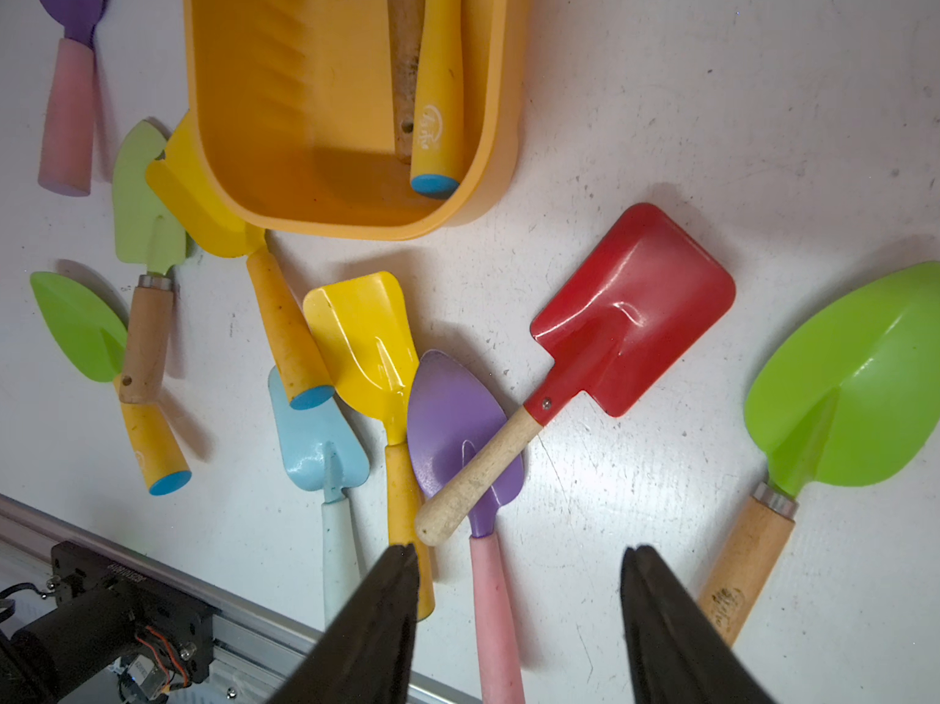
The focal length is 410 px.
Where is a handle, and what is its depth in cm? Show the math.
Pixel: (65, 165)
Opposite edges: (63, 194), (73, 40)
Size in the image = √((73 − 63)² + (194 − 40)²) = 154 px
Real size ≈ 10.5 cm
Depth = focal length × real size ÷ size in the image = 410 × 10.5 ÷ 154 = 28.0 cm
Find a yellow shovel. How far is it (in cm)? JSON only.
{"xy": [358, 320], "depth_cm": 25.7}
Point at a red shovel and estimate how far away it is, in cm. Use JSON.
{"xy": [647, 293], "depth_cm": 20.7}
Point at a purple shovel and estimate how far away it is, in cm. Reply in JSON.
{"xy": [456, 412], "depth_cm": 24.5}
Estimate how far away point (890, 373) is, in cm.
18.4
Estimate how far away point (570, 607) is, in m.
0.256
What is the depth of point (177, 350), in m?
0.324
